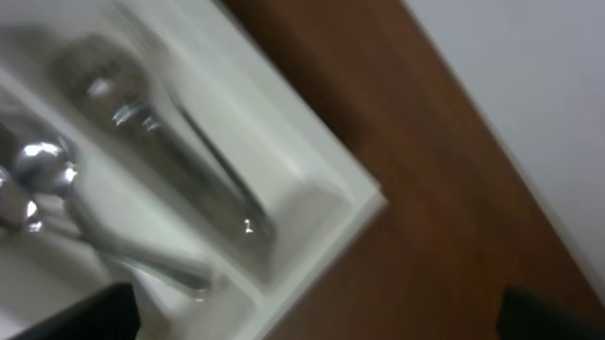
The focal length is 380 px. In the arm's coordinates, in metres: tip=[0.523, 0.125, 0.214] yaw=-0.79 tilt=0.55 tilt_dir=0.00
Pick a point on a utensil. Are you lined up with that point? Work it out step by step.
Utensil: at (99, 73)
Going straight down, the gripper lands at: (205, 195)
Offset right in the picture ≈ -0.070 m
Offset up in the picture ≈ 0.088 m
Picture right, in the arm's axes = (cos(yaw), sin(yaw)) = (cos(-0.79), sin(-0.79)) = (0.704, -0.710)
Picture up, in the arm's axes = (-sin(yaw), cos(yaw)) = (0.710, 0.704)
Move = offset right × picture right + offset up × picture up = -0.070 × (0.704, -0.710) + 0.088 × (0.710, 0.704) = (0.013, 0.112) m
Goal = tip + move = (0.523, 0.125) + (0.013, 0.112) = (0.536, 0.237) m
Distance to move = √(0.013² + 0.112²) = 0.113 m
Lined up (within 0.02 m)? 0.113 ≥ 0.02, so no
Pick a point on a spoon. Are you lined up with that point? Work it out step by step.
Spoon: at (23, 146)
Going straight down, the gripper lands at: (205, 195)
Offset right in the picture ≈ -0.115 m
Offset up in the picture ≈ 0.037 m
Picture right, in the arm's axes = (cos(yaw), sin(yaw)) = (cos(-0.79), sin(-0.79)) = (0.704, -0.710)
Picture up, in the arm's axes = (-sin(yaw), cos(yaw)) = (0.710, 0.704)
Move = offset right × picture right + offset up × picture up = -0.115 × (0.704, -0.710) + 0.037 × (0.710, 0.704) = (-0.055, 0.108) m
Goal = tip + move = (0.523, 0.125) + (-0.055, 0.108) = (0.468, 0.233) m
Distance to move = √((-0.055)² + 0.108²) = 0.121 m
Lined up (within 0.02 m)? 0.121 ≥ 0.02, so no
